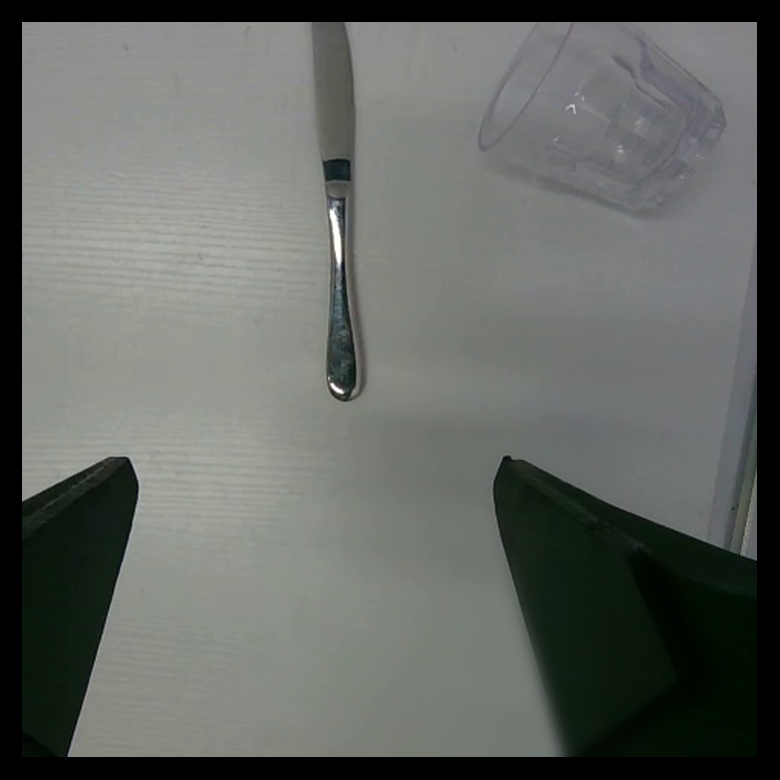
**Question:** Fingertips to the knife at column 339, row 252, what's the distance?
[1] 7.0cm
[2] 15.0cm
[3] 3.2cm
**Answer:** 2

